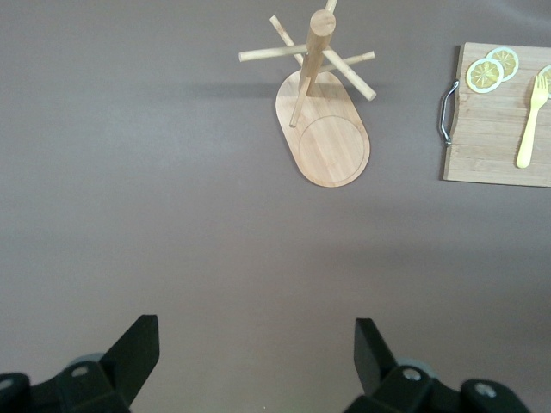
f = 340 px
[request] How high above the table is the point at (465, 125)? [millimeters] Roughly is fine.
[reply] 16
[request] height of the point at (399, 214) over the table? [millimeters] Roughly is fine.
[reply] 0
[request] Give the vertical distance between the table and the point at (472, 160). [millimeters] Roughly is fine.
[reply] 16
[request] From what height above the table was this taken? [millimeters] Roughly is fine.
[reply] 624
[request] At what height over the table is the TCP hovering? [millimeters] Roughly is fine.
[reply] 470
